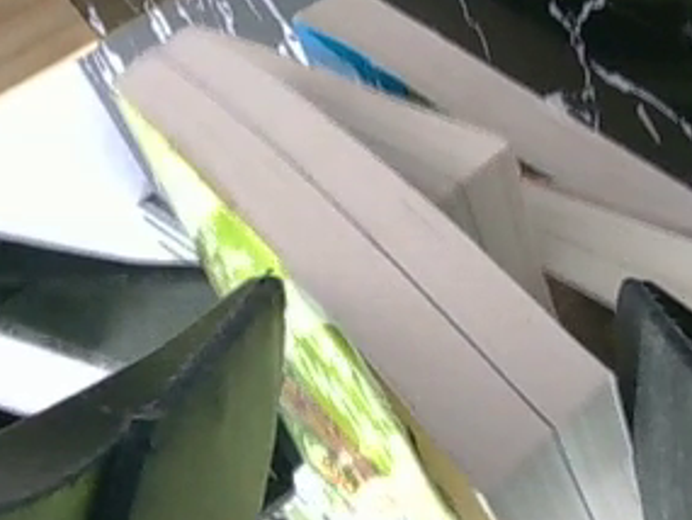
Checking: how far is point (x=413, y=460) from my camera right now in inches?
Answer: around 6.0 in
How much more remote from the camera is point (x=399, y=470) than point (x=430, y=370) in inches?
Answer: around 0.9 in
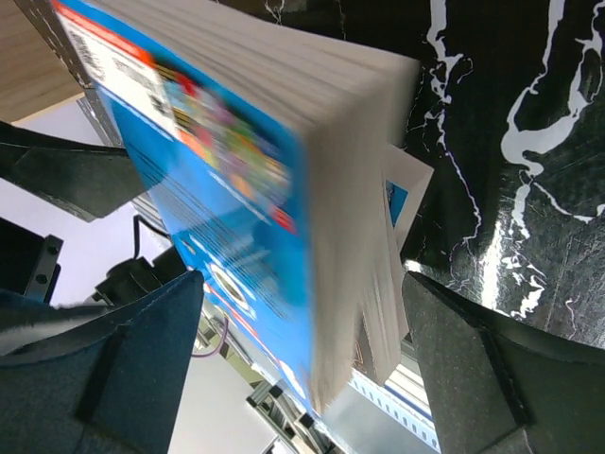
Checking: how far is point (x=68, y=136) from my camera right now in inches?
Answer: around 26.2 in
